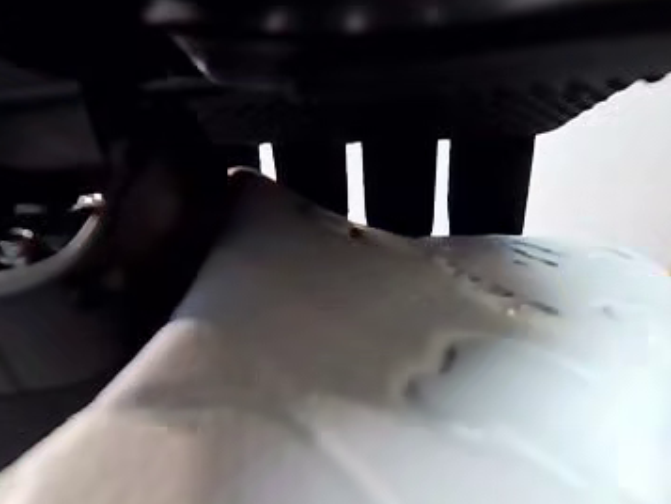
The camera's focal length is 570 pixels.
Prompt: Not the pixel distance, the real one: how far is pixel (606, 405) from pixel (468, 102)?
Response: Approximately 37 millimeters.

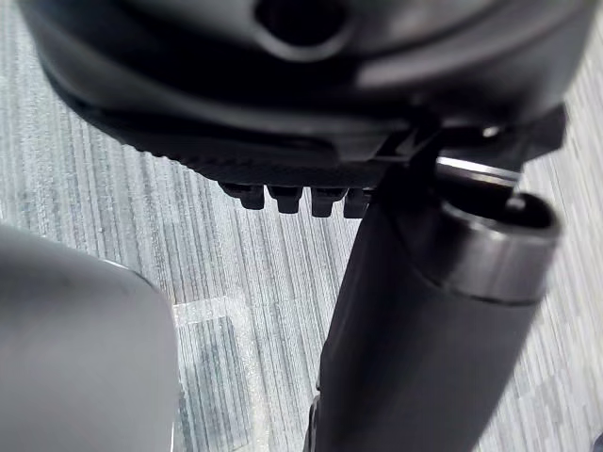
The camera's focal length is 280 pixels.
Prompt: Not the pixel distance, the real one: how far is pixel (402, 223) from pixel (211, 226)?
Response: Approximately 550 millimeters.

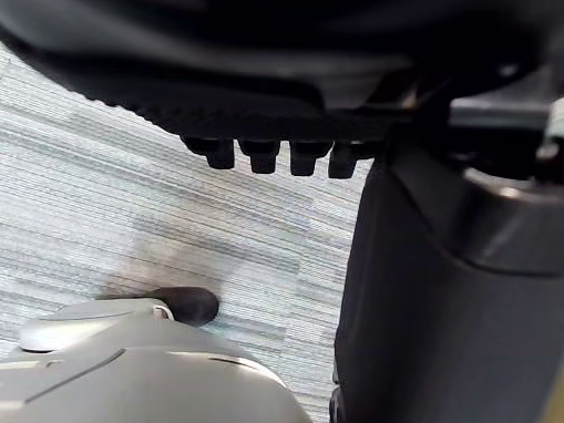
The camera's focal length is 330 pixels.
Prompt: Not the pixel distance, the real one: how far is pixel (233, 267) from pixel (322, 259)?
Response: Approximately 169 millimeters.

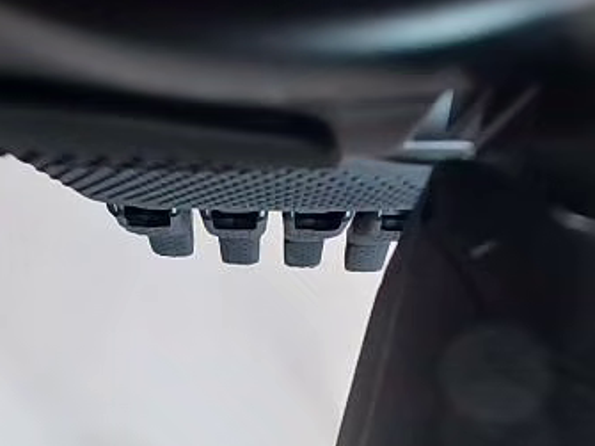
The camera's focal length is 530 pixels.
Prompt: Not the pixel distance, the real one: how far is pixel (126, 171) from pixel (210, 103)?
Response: Approximately 26 millimeters.

